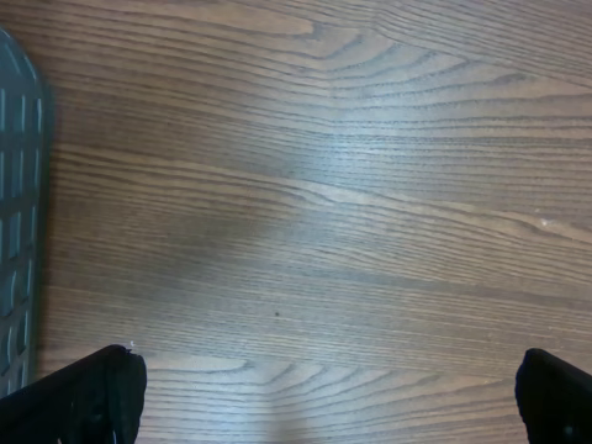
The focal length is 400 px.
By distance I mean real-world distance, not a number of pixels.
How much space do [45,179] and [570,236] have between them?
44.7 cm

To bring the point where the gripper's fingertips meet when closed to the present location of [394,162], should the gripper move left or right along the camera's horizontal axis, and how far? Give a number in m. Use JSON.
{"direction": "right", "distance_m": 0.076}

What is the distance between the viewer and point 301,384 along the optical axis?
14.28 inches

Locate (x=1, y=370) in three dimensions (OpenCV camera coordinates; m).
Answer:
(-0.184, 0.094, 0.265)

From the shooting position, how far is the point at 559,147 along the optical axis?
341mm

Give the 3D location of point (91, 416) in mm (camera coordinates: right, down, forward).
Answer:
(-41, 39, 84)

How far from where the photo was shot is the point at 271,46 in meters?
0.308

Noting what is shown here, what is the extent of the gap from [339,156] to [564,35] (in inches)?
8.68

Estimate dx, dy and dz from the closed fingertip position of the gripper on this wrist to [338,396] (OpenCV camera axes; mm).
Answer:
(33, 128, 273)

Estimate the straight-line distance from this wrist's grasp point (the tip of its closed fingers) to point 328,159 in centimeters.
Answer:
24.8

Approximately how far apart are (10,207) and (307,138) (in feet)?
0.663

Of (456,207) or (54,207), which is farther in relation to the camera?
(456,207)

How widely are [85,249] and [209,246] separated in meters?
0.094

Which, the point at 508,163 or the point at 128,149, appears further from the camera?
the point at 508,163

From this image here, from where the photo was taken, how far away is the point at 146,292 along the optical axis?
0.336m

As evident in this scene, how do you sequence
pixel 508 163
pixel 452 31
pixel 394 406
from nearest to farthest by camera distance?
1. pixel 452 31
2. pixel 508 163
3. pixel 394 406

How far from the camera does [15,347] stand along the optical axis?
0.284 m

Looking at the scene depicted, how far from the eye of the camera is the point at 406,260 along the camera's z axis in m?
0.349

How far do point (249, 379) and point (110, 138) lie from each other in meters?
0.229

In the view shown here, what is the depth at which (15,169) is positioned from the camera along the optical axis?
24.9cm

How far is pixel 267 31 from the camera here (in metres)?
0.306

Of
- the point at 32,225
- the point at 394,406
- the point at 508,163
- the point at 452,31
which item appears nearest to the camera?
the point at 32,225

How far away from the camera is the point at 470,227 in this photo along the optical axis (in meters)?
0.348

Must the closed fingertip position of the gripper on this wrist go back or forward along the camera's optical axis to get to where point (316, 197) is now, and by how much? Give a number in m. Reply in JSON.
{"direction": "forward", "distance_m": 0.237}

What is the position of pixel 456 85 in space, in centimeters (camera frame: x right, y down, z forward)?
(13.5, -11.4, 32.5)

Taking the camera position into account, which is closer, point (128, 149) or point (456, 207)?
point (128, 149)

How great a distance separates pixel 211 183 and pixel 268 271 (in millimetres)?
86
